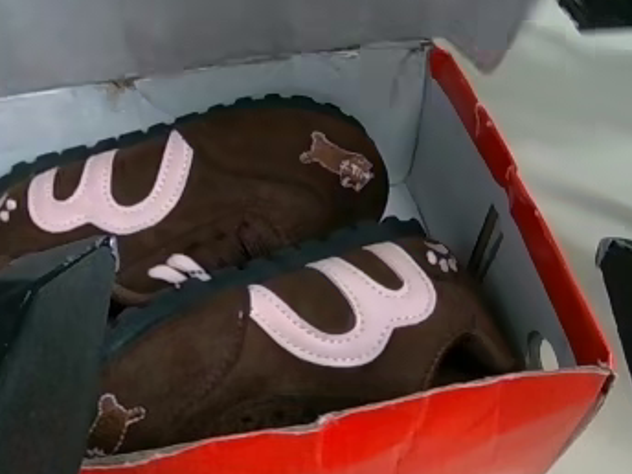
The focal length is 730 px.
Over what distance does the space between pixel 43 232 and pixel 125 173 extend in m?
0.03

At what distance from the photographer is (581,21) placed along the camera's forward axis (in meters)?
0.24

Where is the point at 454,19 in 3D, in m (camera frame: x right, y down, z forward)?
(0.048, -0.077, 0.253)

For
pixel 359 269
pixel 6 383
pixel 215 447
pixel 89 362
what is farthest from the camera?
pixel 359 269

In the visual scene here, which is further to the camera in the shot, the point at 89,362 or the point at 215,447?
the point at 215,447

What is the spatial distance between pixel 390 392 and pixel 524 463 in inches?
2.02

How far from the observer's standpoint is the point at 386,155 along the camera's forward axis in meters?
0.30

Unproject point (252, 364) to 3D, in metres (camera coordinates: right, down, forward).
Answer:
(-0.018, 0.036, 0.207)

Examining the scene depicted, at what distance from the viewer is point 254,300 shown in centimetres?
21.4

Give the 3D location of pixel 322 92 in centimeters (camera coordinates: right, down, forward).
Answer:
(0.2, -5.5, 27.6)

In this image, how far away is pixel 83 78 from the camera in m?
0.25

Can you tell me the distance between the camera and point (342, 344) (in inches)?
8.46

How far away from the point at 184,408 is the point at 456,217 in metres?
0.13

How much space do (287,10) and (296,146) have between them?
0.158 feet

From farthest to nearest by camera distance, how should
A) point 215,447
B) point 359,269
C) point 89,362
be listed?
point 359,269
point 215,447
point 89,362

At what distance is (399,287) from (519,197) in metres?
0.05

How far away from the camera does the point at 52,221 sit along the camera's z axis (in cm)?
24.3

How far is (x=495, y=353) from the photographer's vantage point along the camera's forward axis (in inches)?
8.75

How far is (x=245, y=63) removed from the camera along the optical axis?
0.26 meters

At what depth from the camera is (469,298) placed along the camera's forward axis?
23.2 cm

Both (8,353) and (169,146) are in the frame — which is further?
(169,146)

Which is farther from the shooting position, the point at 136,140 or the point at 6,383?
the point at 136,140

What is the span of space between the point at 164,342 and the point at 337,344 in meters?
0.05
